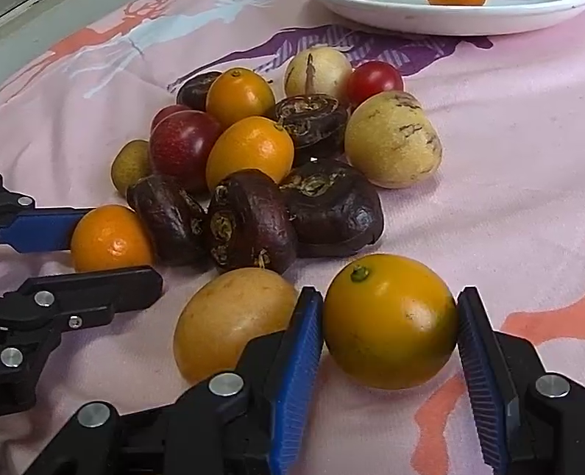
Roughly how much farther back than the spot at (515, 299) is the spot at (384, 229)?
=> 36 millimeters
Find the distance between the spot at (556, 356) and the camera.
=> 118 millimeters
Can you see whether the spot at (461, 49) or the spot at (513, 462) is farther from the camera?
=> The spot at (461, 49)
From where this photo was taken, how far away is the spot at (147, 251)?
=> 171 millimeters
